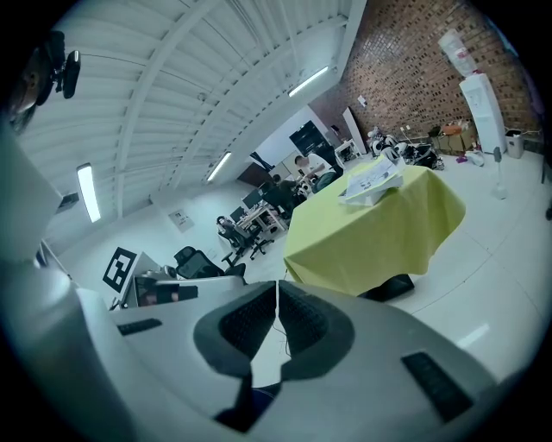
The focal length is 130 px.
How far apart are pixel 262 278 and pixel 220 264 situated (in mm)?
1679

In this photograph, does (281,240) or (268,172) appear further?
(268,172)

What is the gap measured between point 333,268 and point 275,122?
4621 millimetres

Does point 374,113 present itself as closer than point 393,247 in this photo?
No

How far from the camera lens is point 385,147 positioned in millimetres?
1779

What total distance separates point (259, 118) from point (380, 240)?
4276 millimetres

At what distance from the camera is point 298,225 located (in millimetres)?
658

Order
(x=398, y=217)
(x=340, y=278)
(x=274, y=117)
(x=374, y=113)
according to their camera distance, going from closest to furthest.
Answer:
(x=398, y=217), (x=340, y=278), (x=374, y=113), (x=274, y=117)

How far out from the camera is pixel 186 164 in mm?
2654

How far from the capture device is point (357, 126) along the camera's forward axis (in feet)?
11.748

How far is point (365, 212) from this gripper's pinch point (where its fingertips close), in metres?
0.385

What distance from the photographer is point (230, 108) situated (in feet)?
7.367

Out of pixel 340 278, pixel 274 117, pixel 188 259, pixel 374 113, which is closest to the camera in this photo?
pixel 340 278

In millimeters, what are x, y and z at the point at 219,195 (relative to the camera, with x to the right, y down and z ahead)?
(-2116, -900, 4646)

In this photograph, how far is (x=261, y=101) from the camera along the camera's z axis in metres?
2.647

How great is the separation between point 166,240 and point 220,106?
3.017 m

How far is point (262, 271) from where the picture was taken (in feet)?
7.503

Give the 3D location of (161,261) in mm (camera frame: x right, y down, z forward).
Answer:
(-2329, 851, 2101)

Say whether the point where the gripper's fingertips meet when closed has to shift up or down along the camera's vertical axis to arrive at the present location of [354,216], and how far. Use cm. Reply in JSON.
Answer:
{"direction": "up", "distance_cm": 6.3}

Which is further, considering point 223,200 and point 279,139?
point 279,139

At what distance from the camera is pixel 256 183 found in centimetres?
681.3

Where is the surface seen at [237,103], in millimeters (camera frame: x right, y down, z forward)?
(-829, -2524, 2223)

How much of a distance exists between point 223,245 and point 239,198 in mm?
2573

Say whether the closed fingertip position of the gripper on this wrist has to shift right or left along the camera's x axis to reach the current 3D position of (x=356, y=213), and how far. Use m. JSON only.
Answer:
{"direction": "right", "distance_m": 0.270}

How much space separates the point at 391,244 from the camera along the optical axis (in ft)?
1.218

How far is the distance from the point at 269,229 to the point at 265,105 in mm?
3632

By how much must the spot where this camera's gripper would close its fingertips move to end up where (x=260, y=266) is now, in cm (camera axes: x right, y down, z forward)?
(-28.9, 87.5, 238.8)
